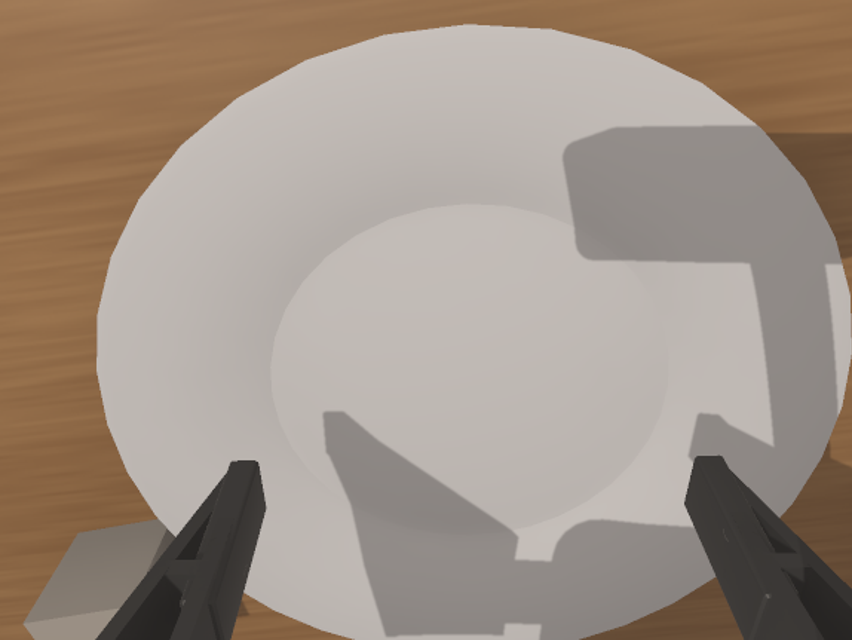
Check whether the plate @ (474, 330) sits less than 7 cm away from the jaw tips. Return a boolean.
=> true
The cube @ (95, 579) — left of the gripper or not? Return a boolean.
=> true
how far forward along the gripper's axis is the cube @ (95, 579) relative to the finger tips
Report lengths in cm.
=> Approx. 1.8 cm.
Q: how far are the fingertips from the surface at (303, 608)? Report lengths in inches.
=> My estimate: 3.7 in.
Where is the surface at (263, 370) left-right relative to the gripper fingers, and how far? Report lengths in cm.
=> Something like 5.5 cm left.
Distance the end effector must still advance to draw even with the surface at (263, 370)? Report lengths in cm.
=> The surface at (263, 370): 3.6 cm.
